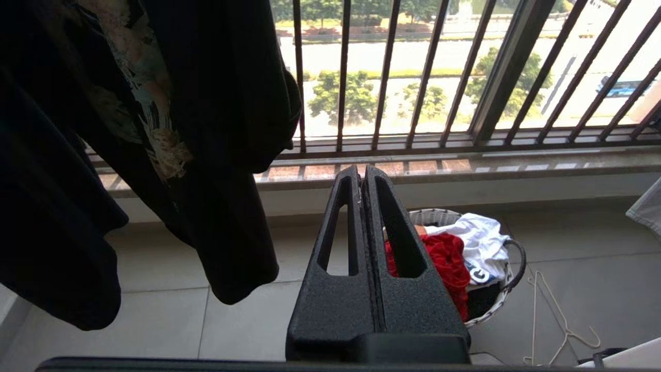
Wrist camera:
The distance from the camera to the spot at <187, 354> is 1.078 metres.
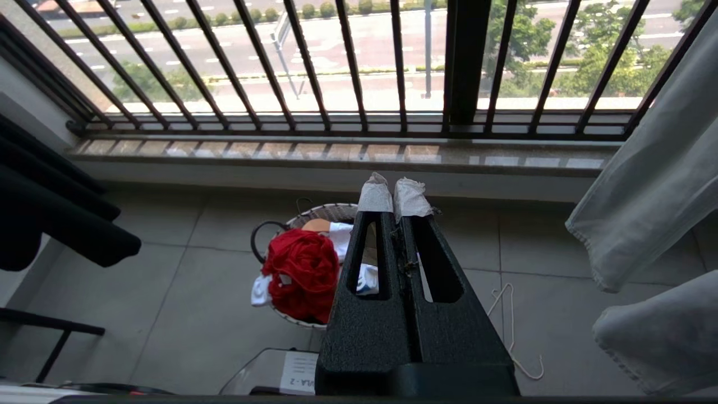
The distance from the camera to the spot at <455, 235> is 1.274 metres.
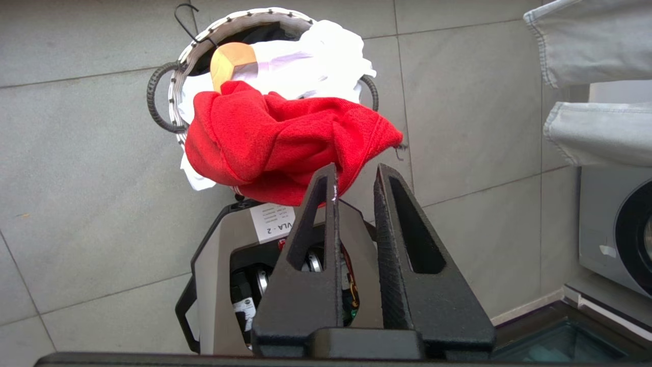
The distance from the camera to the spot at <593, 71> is 0.624 metres.
